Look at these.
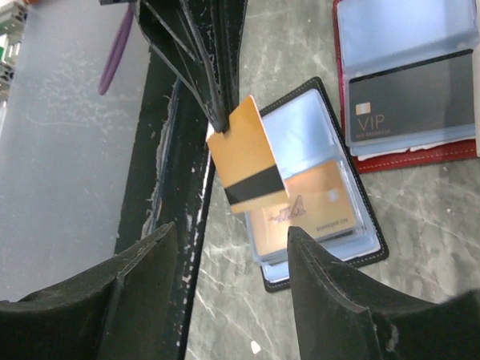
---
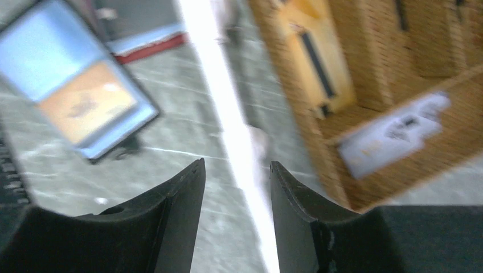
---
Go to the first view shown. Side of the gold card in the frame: right.
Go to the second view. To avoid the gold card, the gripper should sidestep right.
